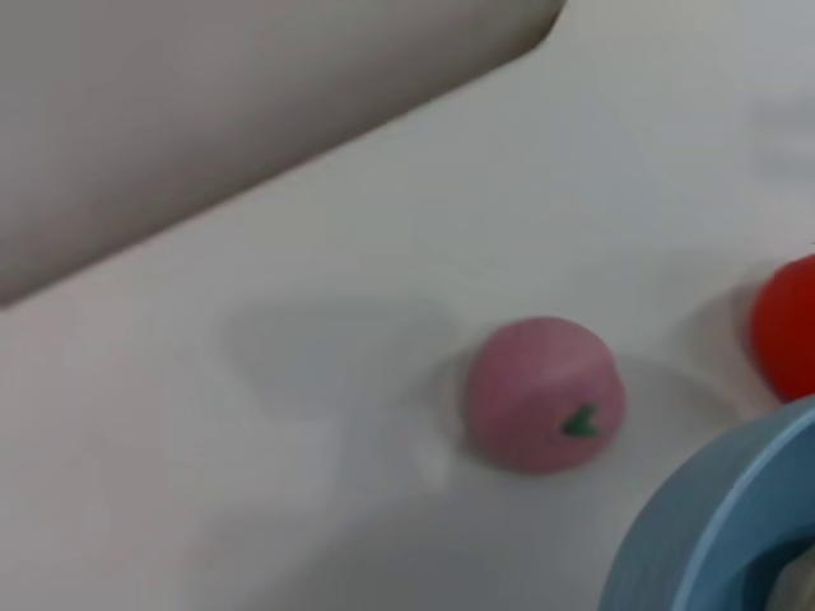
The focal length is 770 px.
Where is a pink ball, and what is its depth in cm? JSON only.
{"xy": [544, 407], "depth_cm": 30.0}
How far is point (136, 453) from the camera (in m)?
0.332
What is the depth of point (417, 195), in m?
0.391
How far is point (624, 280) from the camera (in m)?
0.373
